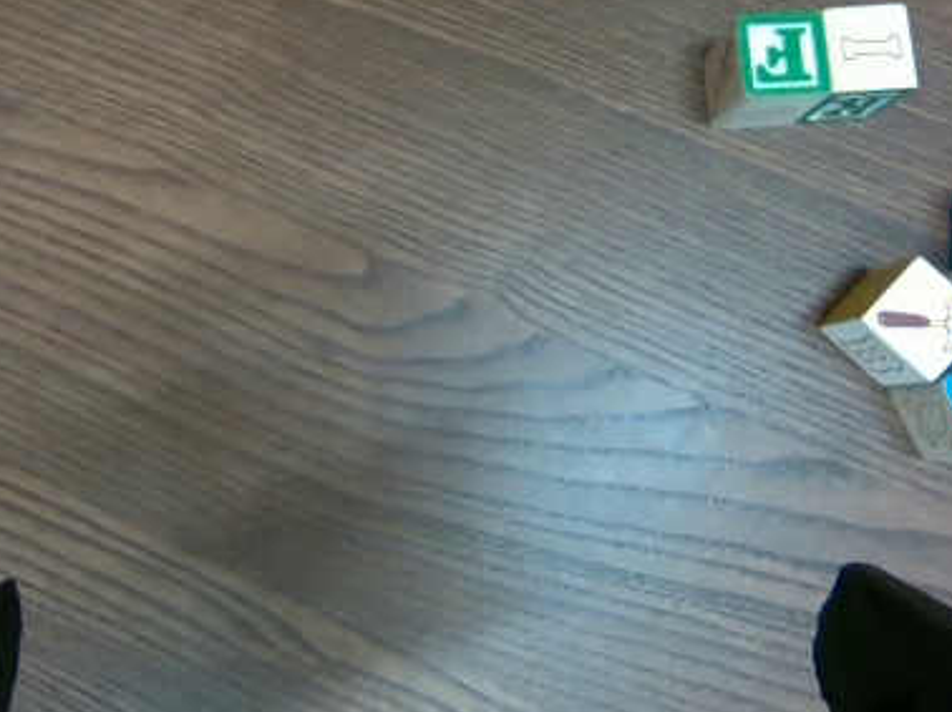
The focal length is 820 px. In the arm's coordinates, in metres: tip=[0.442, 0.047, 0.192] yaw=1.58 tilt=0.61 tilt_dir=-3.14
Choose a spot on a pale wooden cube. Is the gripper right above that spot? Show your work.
Pale wooden cube: pixel (905, 320)
Spot straight below the gripper: (379, 504)
Gap right in the picture ≈ 0.172 m
Gap up in the picture ≈ 0.061 m
Picture right, in the arm's axes = (cos(yaw), sin(yaw)) = (cos(1.58), sin(1.58)) = (-0.009, 1.000)
Picture up, in the arm's axes = (-sin(yaw), cos(yaw)) = (-1.000, -0.009)
Move = gap right × picture right + gap up × picture up = 0.172 × (-0.009, 1.000) + 0.061 × (-1.000, -0.009) = (-0.063, 0.171) m
New position = tip + move = (0.442, 0.047) + (-0.063, 0.171) = (0.379, 0.218) m
Distance to move = √((-0.063)² + 0.171²) = 0.182 m
Lined up (within 0.02 m)? 0.182 ≥ 0.02, so no
